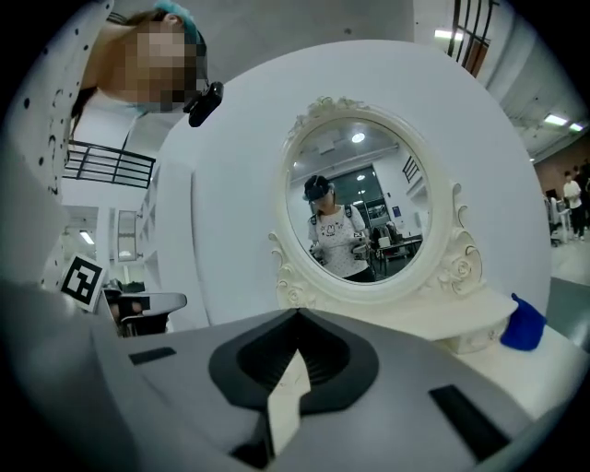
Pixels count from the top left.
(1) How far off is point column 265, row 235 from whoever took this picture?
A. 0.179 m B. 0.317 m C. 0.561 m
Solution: C
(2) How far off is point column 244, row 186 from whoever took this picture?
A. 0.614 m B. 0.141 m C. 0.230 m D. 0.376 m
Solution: A
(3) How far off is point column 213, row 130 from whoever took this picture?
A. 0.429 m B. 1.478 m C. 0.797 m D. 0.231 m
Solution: C
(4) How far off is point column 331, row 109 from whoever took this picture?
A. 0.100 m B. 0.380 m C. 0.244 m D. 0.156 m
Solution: B
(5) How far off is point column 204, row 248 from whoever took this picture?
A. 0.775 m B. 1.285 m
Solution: A
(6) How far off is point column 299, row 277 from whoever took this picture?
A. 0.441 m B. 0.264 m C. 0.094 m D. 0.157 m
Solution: A
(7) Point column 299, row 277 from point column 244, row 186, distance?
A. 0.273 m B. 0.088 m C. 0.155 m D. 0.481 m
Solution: D
